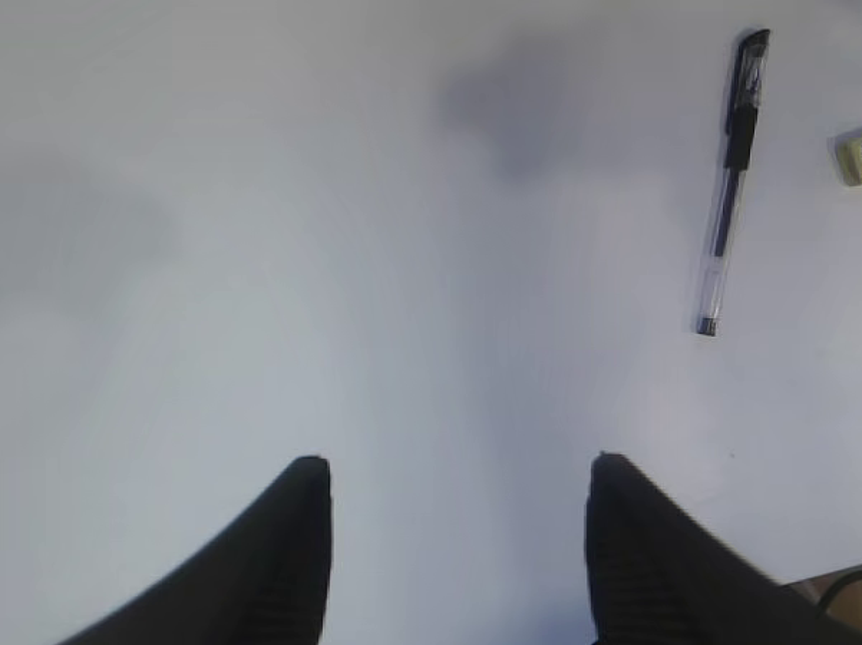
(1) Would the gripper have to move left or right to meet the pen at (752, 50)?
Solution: right
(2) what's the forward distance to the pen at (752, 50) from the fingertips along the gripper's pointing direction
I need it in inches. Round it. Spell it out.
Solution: eleven inches
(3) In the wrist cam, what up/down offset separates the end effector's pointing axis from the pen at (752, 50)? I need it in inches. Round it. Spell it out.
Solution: three inches up
